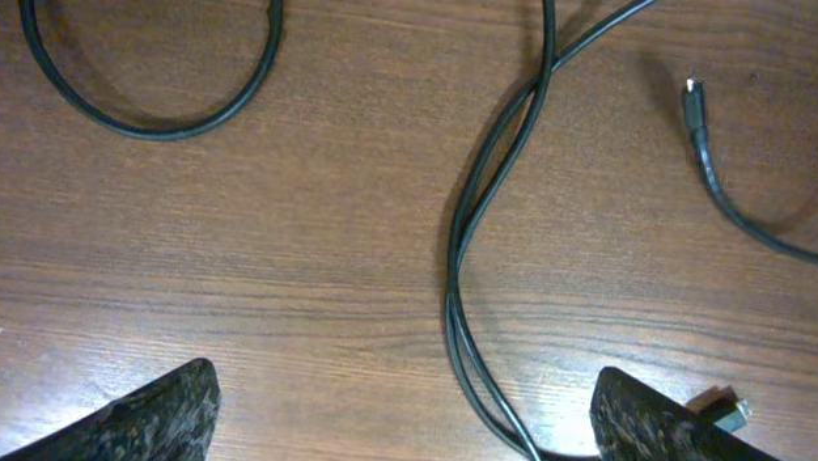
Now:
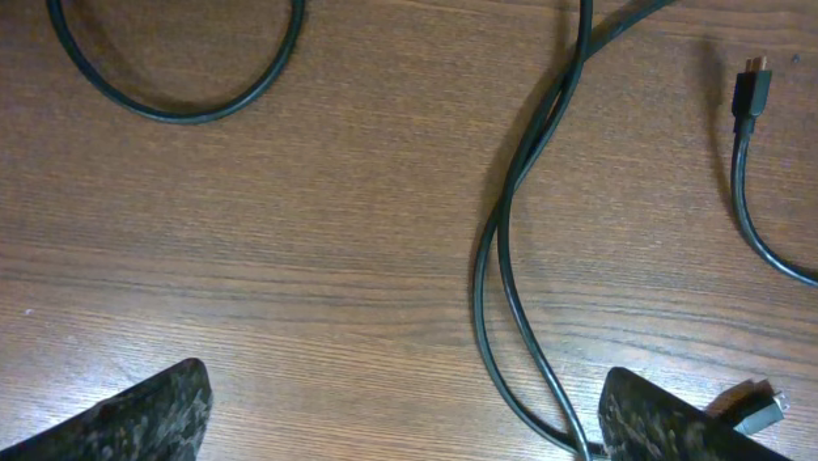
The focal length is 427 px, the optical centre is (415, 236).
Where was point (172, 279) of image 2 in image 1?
[150, 295]
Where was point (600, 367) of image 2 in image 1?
[577, 376]
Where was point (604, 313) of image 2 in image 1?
[579, 323]
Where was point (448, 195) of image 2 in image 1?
[425, 209]
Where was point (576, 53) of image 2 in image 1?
[541, 69]
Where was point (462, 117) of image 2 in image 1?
[438, 132]
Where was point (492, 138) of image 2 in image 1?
[468, 153]
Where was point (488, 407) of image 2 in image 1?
[469, 418]
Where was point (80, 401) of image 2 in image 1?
[54, 422]
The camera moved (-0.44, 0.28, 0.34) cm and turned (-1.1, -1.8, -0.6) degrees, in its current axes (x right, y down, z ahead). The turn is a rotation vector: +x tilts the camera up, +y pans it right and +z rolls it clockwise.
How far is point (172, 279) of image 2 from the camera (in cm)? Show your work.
Match in image 1: (150, 295)
Lens distortion: small
Without the rotation = (150, 295) rotated by (1.1, 1.8, 0.6) degrees = (168, 283)
Disparity in x = 168 - 172 = -4 px, too small to triangulate
Depth by eye: about 22.8 cm
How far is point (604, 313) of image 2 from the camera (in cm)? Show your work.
Match in image 1: (579, 323)
Lens distortion: small
Without the rotation = (579, 323) rotated by (1.1, 1.8, 0.6) degrees = (593, 317)
Disparity in x = 593 - 604 = -11 px
Pixels from centre = 593 - 415 = 178 px
Depth = (focal length * move right - pixels from centre * move ahead) / disparity = (427 * (-0.44) - 178 * 0.34) / (-11) = (-187.88 - 60.52) / (-11) = -248.4 / (-11) = 22.6 cm
